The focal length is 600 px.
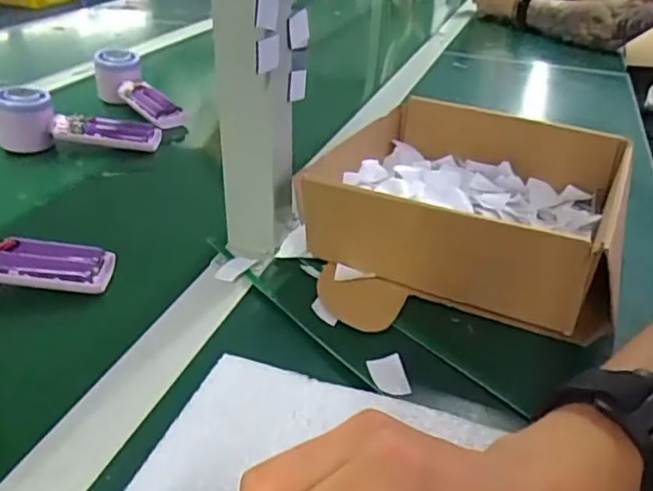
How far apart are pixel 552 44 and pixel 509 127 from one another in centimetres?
66.5

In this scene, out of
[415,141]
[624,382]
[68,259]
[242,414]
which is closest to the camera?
[624,382]

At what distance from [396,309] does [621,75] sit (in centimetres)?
75.3

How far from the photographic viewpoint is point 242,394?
33.2 cm

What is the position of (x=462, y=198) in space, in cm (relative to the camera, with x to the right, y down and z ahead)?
(11.6, -4.0, 51.5)

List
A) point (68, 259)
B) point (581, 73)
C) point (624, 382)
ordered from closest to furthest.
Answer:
point (624, 382), point (68, 259), point (581, 73)

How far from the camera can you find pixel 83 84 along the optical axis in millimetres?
841

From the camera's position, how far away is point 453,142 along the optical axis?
1.898 ft

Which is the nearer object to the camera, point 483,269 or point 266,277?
point 483,269

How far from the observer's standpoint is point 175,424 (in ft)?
1.028

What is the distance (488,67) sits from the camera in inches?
38.17

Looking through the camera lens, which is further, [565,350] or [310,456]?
[565,350]

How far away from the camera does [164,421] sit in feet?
1.046

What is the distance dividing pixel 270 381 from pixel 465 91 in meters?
0.755

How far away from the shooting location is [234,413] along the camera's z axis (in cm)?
32.2

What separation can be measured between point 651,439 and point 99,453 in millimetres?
260

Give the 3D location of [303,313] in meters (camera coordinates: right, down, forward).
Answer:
(-0.015, 0.045, 0.405)

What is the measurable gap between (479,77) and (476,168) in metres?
0.474

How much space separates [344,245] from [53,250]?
0.678 ft

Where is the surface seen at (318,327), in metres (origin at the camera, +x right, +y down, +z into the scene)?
(-0.005, 0.054, 0.396)

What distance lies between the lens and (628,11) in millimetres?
1043

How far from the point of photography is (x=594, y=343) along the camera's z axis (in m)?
0.384

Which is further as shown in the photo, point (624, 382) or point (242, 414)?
point (242, 414)
